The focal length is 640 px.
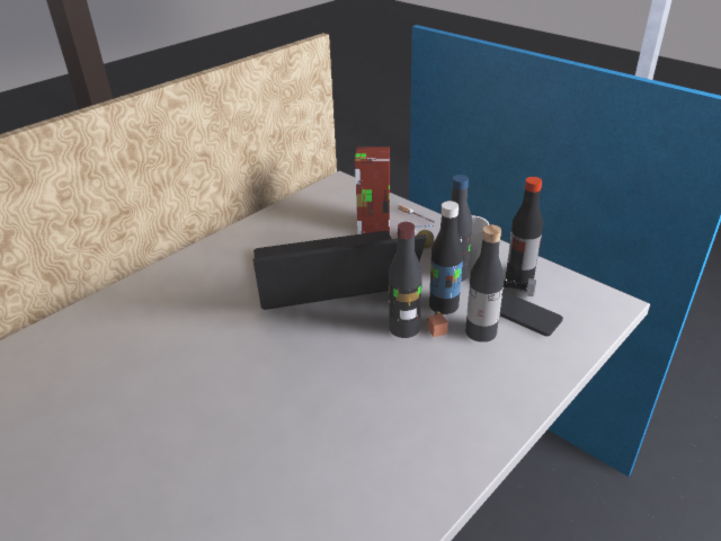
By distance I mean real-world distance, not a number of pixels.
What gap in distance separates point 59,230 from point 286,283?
1.517ft

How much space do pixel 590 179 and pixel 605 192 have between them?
0.048 m

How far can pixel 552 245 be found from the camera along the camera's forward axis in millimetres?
1775

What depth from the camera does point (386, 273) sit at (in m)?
1.259

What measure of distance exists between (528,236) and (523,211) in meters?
0.051

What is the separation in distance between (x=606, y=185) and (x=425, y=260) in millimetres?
530

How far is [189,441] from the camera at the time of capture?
1.034m

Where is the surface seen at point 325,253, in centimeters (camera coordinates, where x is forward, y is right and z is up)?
(113.8, -6.2, 3.1)

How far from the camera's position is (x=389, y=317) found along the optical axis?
1.218 metres

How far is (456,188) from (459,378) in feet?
1.194

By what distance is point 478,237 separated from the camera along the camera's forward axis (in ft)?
4.412

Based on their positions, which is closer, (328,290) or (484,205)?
(328,290)

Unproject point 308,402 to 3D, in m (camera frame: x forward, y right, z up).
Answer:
(1.091, -0.088, -0.224)

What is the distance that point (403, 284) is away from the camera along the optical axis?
1139 millimetres

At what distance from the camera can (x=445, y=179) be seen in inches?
76.61

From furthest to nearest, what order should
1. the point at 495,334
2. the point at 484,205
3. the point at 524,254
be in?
the point at 484,205 → the point at 524,254 → the point at 495,334

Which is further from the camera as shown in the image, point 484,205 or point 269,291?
point 484,205

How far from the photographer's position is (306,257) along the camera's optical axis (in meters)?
1.140

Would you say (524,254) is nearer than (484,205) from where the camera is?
Yes

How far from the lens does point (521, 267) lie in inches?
51.45

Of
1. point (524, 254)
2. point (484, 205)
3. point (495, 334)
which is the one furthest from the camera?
point (484, 205)

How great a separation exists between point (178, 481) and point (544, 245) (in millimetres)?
1205

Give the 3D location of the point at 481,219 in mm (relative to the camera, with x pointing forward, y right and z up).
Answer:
(1381, 262, 111)
